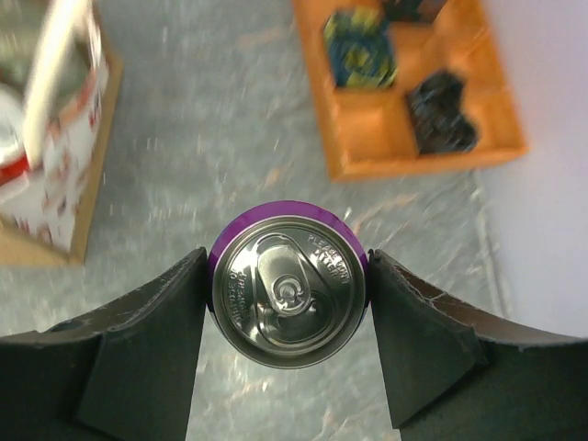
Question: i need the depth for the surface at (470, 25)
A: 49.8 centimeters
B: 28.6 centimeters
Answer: A

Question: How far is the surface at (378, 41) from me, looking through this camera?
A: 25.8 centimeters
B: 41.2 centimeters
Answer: B

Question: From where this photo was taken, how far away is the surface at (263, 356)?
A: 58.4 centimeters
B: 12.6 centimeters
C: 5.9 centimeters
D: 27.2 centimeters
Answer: B

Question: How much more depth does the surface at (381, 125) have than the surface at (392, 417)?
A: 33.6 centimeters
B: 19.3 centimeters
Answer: A

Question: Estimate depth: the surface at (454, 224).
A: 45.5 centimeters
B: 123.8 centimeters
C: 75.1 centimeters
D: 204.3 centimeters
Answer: A

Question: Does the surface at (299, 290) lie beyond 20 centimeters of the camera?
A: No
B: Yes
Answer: A

